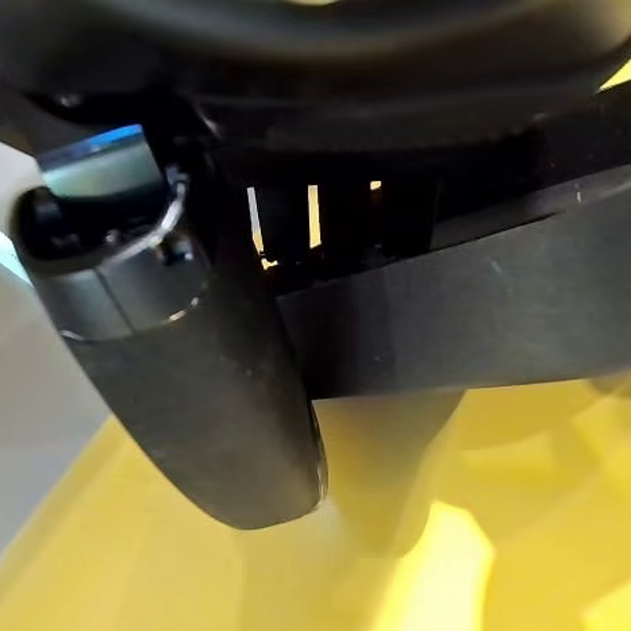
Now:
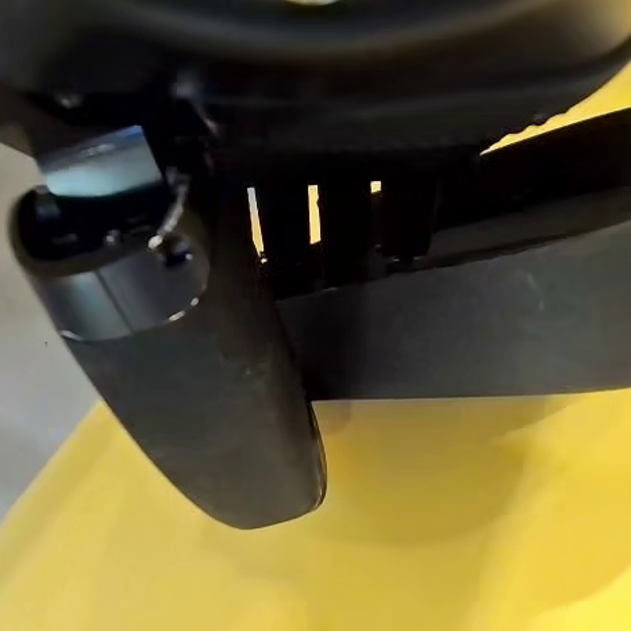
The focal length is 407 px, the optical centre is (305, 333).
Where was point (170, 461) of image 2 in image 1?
on the gripper
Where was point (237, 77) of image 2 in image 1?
on the gripper
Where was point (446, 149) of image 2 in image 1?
on the gripper
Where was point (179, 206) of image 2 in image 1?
on the gripper
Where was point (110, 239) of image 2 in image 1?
on the gripper
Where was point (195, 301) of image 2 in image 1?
on the gripper
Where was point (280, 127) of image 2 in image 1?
on the gripper
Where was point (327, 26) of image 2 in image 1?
on the gripper
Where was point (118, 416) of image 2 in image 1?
on the gripper
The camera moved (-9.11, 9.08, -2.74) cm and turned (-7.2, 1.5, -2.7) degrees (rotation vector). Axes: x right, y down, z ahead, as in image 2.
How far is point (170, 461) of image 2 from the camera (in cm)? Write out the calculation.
In image 1: it moves with the camera, so can't triangulate
Depth: about 7.5 cm
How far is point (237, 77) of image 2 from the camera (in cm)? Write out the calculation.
In image 1: it moves with the camera, so can't triangulate
Depth: about 4.9 cm
